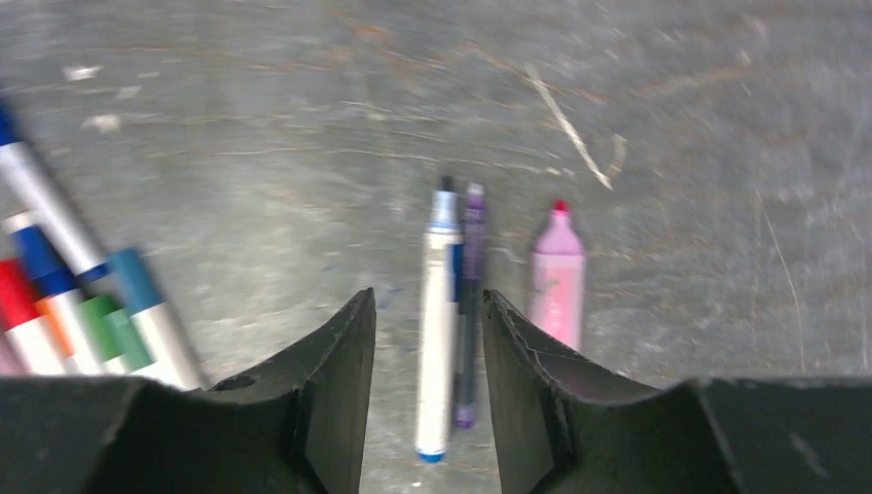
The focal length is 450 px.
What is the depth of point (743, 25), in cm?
20.6
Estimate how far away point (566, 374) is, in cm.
8.0
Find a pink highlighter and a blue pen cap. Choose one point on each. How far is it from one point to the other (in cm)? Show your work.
Pink highlighter: pixel (558, 251), depth ≈ 20.6 cm
Blue pen cap: pixel (129, 268), depth ≈ 21.1 cm
Difference across the image ≈ 20.4 cm
Depth difference = 21.1 − 20.6 = 0.5 cm
Straight-line distance = √(difference across the image² + depth difference²) = √(20.4² + 0.5²) = 20.4 cm
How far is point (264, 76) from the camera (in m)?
0.21
